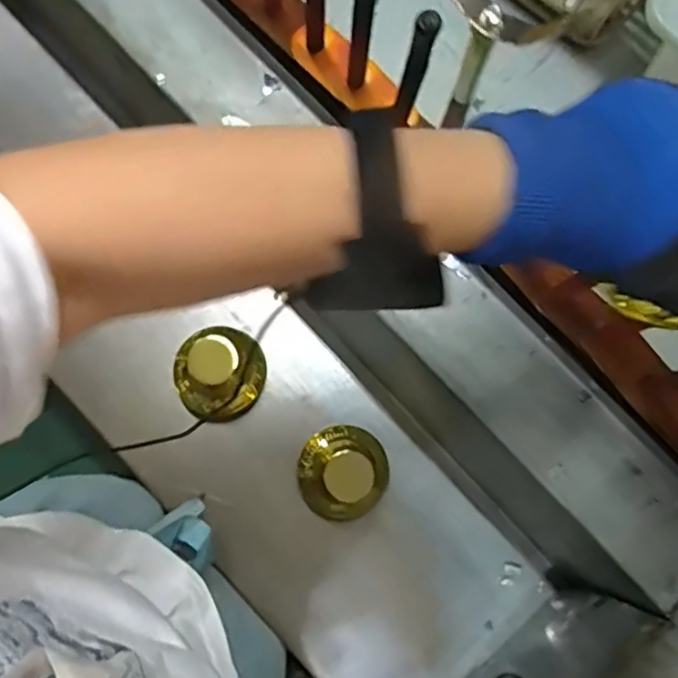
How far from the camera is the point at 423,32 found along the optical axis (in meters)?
0.412

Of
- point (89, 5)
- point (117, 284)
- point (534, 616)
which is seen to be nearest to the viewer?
point (117, 284)

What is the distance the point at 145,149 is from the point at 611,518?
469mm

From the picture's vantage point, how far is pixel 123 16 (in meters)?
0.614

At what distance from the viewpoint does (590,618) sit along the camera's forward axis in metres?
0.581

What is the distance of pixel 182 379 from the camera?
696mm

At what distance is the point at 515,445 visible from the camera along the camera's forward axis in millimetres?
542

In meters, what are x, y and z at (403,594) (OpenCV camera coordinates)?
(0.073, 0.290, 0.711)

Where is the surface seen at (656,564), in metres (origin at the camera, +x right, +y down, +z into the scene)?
(0.265, 0.188, 0.524)

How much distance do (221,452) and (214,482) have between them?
0.034m

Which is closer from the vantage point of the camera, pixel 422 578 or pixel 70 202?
pixel 70 202

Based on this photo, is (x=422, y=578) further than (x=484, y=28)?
Yes

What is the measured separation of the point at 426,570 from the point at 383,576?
4.9 cm

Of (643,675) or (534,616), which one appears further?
(534,616)

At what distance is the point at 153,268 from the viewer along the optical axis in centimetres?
23.7

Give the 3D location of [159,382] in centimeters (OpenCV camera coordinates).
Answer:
(-20.8, 5.0, 72.7)

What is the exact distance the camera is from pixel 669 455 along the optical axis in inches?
21.34

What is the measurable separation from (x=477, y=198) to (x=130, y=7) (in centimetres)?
51.3

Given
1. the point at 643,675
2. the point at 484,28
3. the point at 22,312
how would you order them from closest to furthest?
1. the point at 22,312
2. the point at 484,28
3. the point at 643,675

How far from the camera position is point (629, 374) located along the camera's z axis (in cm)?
51.4

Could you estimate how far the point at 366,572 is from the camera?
2.343 ft

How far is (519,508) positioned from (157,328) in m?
0.454

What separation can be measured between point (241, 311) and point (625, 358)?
417 mm
